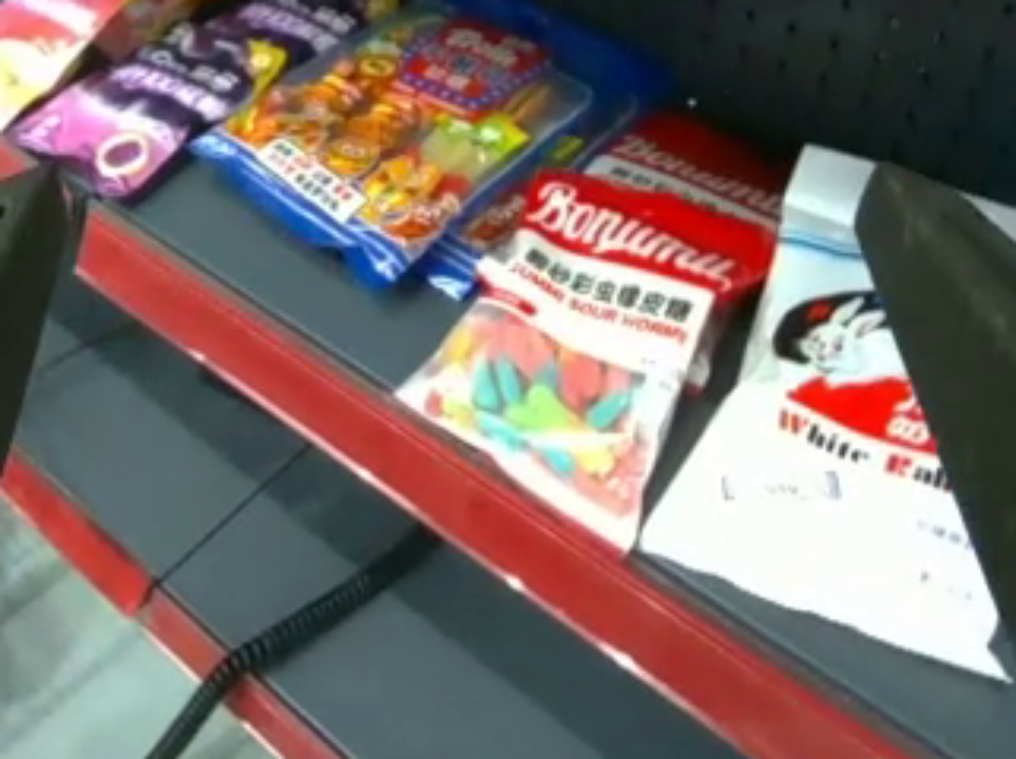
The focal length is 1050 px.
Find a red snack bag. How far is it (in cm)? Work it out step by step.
Pixel: (621, 270)
Edges: (487, 258), (682, 382)
Size in the image = √((682 − 487)² + (382 − 258)²) = 231 px
True size ≈ 11.3 cm
Depth = focal length × true size / size in the image = 1050 × 11.3 / 231 = 51.4 cm
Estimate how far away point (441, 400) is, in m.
0.497
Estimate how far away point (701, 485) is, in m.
0.454
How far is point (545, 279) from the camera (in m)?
0.518
